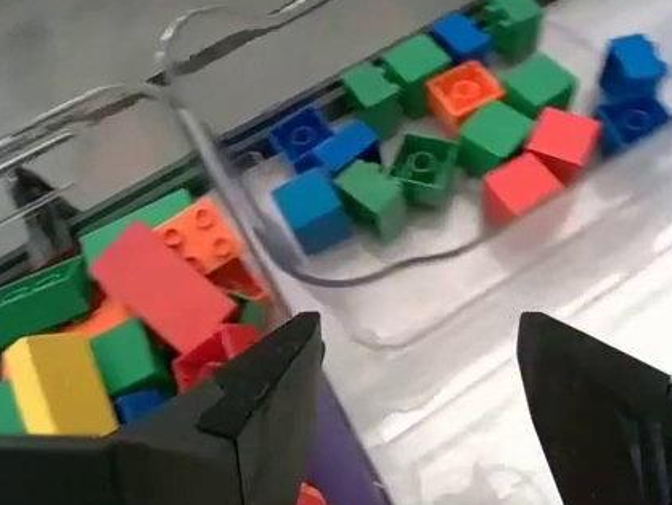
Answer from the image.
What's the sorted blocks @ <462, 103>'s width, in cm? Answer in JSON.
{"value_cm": 3.9}
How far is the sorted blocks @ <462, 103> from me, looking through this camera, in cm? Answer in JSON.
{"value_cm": 30.1}
